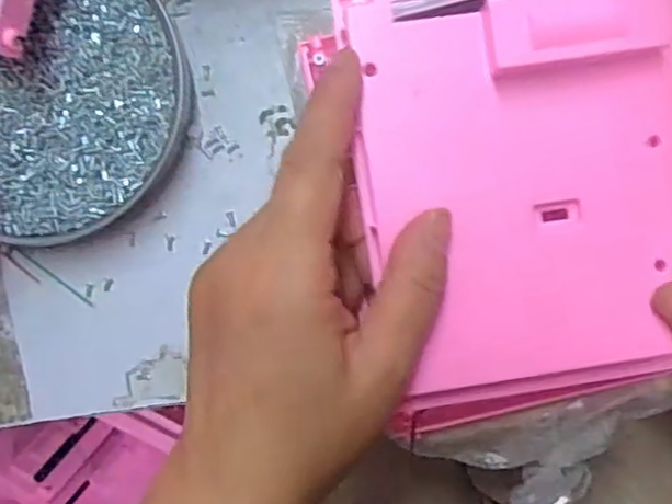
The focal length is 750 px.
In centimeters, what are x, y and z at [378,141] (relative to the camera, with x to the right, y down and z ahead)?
(1.6, -3.9, 26.3)

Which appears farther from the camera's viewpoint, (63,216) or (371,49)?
(63,216)

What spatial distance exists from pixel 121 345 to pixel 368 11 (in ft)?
0.667

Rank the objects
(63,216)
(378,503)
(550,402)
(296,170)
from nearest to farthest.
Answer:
1. (296,170)
2. (550,402)
3. (63,216)
4. (378,503)

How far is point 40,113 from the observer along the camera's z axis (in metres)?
0.348

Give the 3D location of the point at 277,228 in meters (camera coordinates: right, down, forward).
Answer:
(-0.017, -0.007, 0.234)

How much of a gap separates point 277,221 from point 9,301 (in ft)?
0.649

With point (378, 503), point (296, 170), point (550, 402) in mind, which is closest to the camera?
point (296, 170)

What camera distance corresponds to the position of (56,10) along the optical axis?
13.55 inches

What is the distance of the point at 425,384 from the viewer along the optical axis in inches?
10.36

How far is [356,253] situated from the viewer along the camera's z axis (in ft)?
0.913

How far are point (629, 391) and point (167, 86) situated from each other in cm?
23.5

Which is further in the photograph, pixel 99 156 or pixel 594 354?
pixel 99 156

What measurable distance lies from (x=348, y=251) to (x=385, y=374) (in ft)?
0.185

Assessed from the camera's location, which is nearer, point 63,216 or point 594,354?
point 594,354

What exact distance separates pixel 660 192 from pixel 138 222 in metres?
0.230

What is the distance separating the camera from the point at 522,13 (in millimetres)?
244

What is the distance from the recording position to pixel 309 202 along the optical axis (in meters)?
0.234

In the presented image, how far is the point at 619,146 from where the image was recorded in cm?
25.9

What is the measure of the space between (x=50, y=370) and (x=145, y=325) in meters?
0.051

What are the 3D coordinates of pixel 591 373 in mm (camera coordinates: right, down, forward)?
(97, 46, 275)

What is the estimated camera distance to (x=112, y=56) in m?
0.344

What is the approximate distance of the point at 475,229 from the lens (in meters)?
0.263
